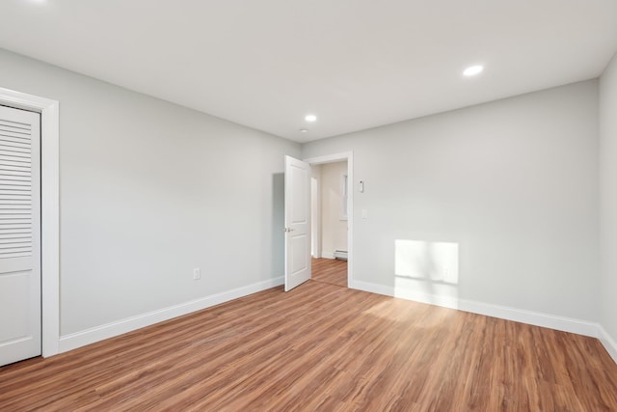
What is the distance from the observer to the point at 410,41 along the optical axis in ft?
6.55

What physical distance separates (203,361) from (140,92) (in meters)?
2.76

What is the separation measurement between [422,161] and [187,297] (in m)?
3.54

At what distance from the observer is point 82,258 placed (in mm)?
2445

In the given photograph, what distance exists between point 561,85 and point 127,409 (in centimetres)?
464

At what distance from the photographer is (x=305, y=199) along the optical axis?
15.1 feet

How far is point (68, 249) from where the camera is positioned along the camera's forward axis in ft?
7.79

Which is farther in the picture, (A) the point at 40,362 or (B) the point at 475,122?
(B) the point at 475,122

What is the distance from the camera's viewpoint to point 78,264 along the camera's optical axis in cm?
242

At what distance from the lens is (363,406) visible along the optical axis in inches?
66.1

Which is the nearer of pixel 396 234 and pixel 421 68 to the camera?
pixel 421 68

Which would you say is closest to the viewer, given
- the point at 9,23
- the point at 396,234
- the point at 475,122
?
the point at 9,23

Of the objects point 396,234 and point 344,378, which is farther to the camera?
point 396,234

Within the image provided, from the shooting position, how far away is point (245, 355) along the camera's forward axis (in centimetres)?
227

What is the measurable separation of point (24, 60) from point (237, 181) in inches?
90.3

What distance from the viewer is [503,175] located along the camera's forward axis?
9.89 ft

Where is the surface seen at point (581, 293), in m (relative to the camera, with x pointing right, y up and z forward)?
(2.71, -0.87, 2.62)

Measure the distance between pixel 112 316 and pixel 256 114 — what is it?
2.78 meters

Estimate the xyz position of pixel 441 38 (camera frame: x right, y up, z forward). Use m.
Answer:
(0.98, 1.24, 1.95)

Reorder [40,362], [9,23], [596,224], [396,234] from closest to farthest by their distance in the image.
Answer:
[9,23] < [40,362] < [596,224] < [396,234]

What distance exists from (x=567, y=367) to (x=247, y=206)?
376 cm

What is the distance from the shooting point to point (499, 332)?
2.69 meters

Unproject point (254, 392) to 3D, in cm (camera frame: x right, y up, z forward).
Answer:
(-38, -128, 181)
